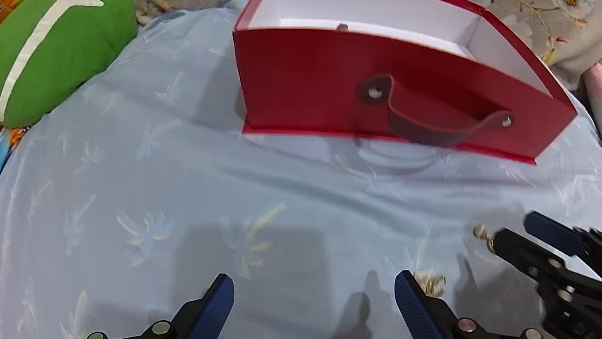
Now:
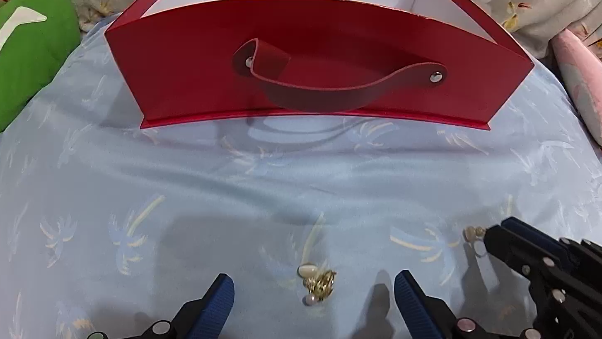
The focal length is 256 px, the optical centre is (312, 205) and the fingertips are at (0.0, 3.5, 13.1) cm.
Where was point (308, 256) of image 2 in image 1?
[420, 264]
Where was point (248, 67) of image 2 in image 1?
[371, 97]
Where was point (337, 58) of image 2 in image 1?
[441, 100]
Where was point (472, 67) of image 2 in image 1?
[533, 116]
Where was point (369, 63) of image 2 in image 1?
[461, 106]
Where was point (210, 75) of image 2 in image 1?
[331, 96]
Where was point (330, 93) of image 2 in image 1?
[442, 132]
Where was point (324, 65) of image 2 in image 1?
[430, 104]
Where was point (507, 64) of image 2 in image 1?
[558, 114]
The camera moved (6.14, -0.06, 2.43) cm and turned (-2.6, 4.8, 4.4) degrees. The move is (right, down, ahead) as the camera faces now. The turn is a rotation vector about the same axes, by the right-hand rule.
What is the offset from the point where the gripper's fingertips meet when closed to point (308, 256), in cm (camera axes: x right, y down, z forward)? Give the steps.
In image 1: (420, 264)
Lens distortion: too large to triangulate
Estimated depth ≈ 13.3 cm
Right of the camera = (x − centre x) × depth ÷ focal length = (308 − 312) × 13.3 ÷ 256 = -0.2 cm
Down from the camera = (y − centre y) × depth ÷ focal length = (256 − 205) × 13.3 ÷ 256 = 2.6 cm
From the fingertips = (right, down, depth) − fingertips = (-0.2, 2.6, 13.3) − (0.0, 3.5, 13.1) = (-0.2, -0.9, 0.2) cm
Between the fingers? yes
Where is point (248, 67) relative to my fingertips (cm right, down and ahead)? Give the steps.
In image 1: (371, 97)
Lens distortion: too large to triangulate
Estimated depth ≈ 14.3 cm
Right of the camera ≈ -4.1 cm
Down from the camera ≈ -8.8 cm
From the fingertips = (right, down, depth) − fingertips = (-4.1, -8.8, 14.3) − (0.0, 3.5, 13.1) = (-4.1, -12.3, 1.2) cm
Between the fingers? no
